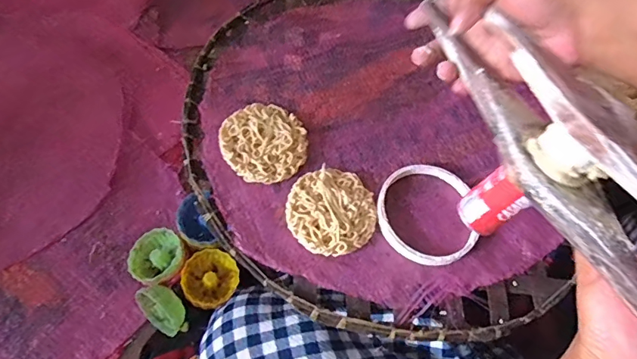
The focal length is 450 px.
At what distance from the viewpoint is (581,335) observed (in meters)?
0.276

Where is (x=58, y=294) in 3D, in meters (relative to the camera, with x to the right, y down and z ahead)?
(-0.296, 0.131, 0.517)

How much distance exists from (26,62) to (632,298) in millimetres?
763

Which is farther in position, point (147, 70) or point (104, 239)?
point (147, 70)

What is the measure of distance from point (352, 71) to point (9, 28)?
563 mm

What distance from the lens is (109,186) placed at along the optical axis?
58.3cm

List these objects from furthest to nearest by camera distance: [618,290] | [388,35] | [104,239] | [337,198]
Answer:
[104,239] → [388,35] → [337,198] → [618,290]

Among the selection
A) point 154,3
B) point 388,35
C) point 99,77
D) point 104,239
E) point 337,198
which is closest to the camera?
point 337,198

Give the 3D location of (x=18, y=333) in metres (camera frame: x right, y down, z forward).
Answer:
(-0.327, 0.168, 0.494)

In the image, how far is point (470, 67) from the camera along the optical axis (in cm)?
32.3

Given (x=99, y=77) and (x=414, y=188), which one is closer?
(x=414, y=188)

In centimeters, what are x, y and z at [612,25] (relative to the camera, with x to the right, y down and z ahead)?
(17.5, -9.2, 27.0)

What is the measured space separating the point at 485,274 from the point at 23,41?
71.1 centimetres

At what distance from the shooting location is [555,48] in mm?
290

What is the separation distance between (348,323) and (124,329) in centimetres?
30.5

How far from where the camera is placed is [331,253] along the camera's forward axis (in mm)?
354

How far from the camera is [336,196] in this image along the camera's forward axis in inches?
14.65

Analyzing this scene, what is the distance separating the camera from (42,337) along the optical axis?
0.493m

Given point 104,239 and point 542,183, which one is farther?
point 104,239

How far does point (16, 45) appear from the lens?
673 millimetres

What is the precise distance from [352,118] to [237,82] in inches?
4.44

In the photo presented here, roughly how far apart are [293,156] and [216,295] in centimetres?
22.4

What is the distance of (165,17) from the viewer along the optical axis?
72.9cm
